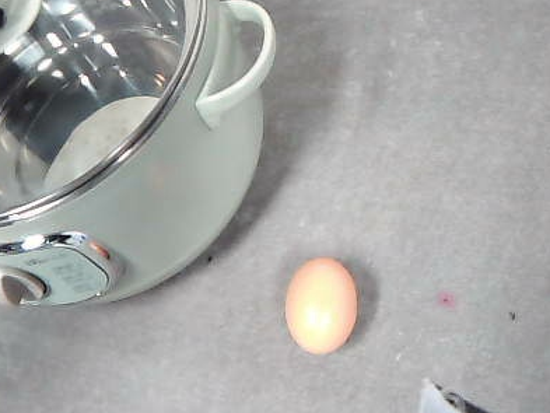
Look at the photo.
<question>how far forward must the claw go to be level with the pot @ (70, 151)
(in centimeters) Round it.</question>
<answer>Roughly 38 cm.</answer>
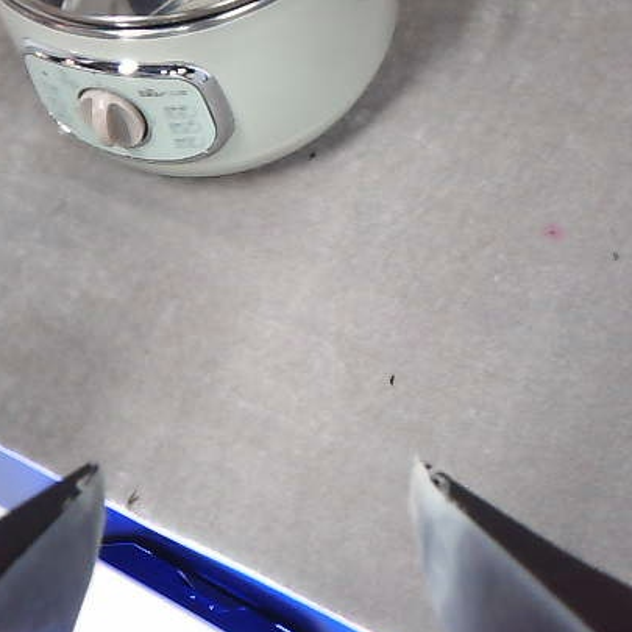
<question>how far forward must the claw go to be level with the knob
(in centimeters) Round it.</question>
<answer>Roughly 30 cm.</answer>
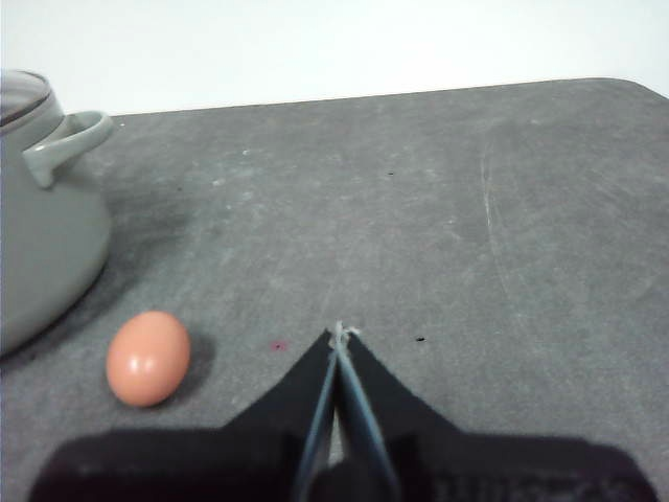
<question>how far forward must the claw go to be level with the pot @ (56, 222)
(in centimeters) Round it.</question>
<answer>Roughly 17 cm.</answer>
